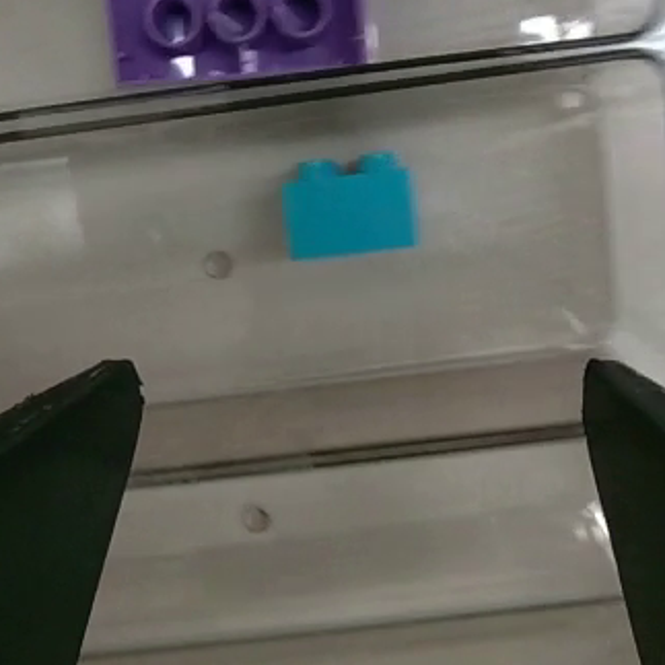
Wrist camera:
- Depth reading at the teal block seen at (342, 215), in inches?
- 7.7in
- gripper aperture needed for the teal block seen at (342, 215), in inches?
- 0.8in
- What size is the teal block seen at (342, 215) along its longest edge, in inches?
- 1.2in
